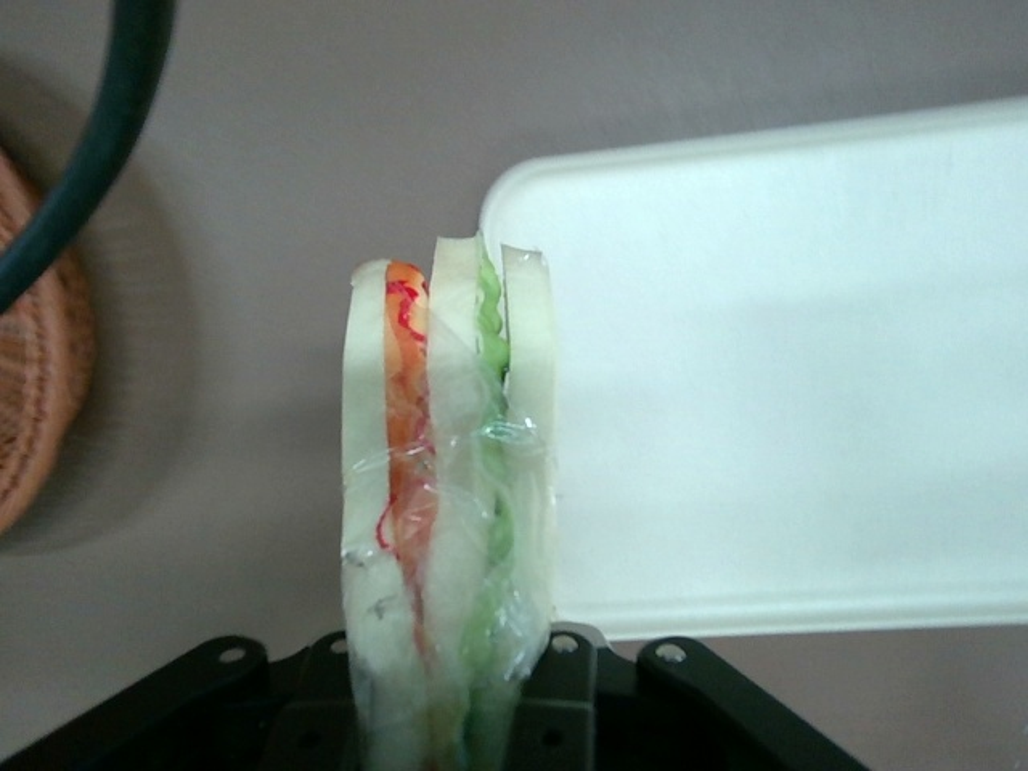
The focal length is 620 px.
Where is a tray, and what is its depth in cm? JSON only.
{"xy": [773, 387], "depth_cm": 32.8}
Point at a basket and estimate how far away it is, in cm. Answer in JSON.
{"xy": [40, 403], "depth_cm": 30.4}
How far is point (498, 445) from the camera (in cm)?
12.8
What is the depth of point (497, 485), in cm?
12.3
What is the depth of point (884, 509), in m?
0.337
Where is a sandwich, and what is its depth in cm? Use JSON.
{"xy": [450, 498], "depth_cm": 11.8}
